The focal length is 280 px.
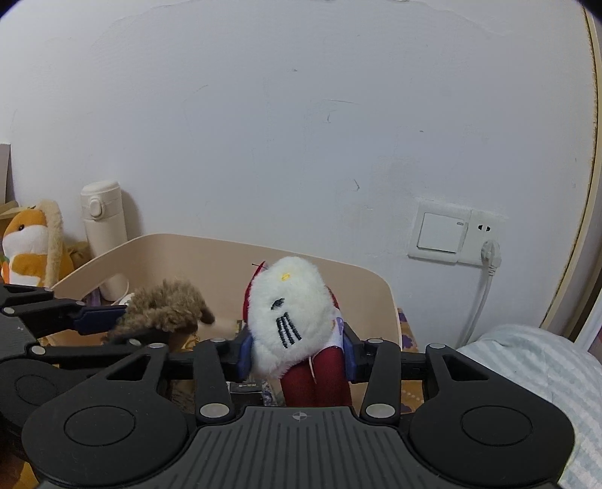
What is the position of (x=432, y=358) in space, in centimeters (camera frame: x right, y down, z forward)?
(4.3, 3.1, 8.1)

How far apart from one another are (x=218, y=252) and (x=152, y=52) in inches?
12.24

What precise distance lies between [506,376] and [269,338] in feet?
1.12

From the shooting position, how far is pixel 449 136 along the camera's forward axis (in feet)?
1.04

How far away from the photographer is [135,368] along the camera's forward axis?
0.07 m

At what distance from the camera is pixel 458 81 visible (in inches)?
11.05

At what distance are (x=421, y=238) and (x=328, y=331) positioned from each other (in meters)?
0.32

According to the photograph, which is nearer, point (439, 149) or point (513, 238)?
point (439, 149)

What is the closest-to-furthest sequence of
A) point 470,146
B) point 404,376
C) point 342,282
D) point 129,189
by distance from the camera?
point 404,376
point 342,282
point 470,146
point 129,189

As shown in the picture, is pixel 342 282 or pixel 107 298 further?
pixel 107 298

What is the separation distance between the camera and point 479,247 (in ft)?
1.25

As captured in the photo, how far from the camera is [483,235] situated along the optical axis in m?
0.37

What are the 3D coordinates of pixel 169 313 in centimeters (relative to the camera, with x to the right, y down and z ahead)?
(-8.9, 3.3, 17.5)

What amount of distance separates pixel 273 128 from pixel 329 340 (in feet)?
0.98

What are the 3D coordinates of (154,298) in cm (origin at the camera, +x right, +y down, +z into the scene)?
(-10.3, 2.4, 18.0)

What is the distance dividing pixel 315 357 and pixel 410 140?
32.6 cm

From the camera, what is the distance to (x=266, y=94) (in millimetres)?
308

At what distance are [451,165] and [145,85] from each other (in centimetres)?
45.0

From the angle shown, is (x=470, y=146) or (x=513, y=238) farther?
(x=513, y=238)

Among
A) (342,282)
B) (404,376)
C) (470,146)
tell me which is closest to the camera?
(404,376)

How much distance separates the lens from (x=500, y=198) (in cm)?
35.0

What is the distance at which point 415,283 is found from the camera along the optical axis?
0.42 meters

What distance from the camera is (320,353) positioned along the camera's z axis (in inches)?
4.38
